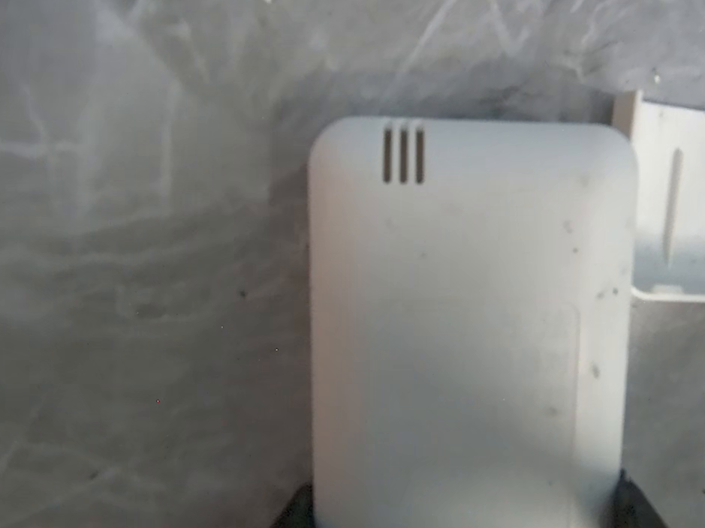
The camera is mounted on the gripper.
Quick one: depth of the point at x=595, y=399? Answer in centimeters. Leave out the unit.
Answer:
7.8
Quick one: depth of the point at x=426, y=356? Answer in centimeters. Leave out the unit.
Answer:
7.9
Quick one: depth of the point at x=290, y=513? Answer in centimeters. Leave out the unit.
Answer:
9.0
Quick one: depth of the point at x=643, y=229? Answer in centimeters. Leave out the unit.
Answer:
9.7
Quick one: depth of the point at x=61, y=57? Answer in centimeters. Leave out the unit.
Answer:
8.9
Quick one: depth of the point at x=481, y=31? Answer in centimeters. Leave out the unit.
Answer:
9.0
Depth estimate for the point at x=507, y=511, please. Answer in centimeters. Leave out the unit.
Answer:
8.2
